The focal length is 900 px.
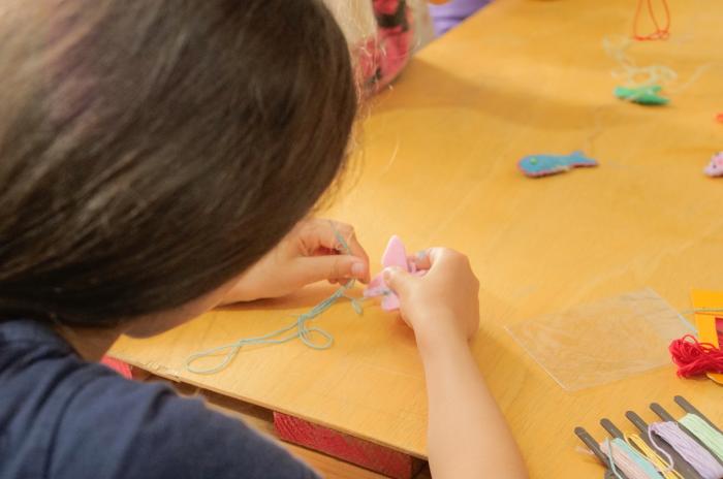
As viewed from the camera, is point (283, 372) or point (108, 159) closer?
point (108, 159)

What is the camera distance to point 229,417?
22.2 inches

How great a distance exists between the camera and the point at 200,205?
1.79ft

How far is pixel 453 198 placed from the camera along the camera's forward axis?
1171mm

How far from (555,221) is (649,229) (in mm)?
112

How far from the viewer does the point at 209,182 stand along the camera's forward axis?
21.4 inches

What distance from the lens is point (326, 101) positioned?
0.60 m

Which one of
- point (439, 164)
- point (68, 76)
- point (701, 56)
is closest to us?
point (68, 76)

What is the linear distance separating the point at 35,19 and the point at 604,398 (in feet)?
1.96

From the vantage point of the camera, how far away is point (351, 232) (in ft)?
3.43

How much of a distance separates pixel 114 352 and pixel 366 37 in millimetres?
487

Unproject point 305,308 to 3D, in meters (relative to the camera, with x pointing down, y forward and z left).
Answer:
(0.08, 1.00, 0.06)

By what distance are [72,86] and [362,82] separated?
1.26 ft

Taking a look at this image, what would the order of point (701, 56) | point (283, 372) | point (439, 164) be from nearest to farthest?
point (283, 372) → point (439, 164) → point (701, 56)

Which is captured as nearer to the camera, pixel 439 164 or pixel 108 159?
pixel 108 159

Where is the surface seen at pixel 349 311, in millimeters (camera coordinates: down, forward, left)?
(79, 994, 13)

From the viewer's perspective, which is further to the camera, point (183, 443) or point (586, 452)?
point (586, 452)

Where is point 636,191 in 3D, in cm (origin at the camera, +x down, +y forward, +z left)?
(-6, 116, -36)

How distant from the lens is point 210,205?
1.80 ft

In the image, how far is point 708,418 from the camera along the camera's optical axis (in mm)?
807

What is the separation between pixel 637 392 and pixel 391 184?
1.58ft

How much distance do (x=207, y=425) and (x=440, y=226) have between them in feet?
2.04

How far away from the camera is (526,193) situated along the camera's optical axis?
46.4 inches
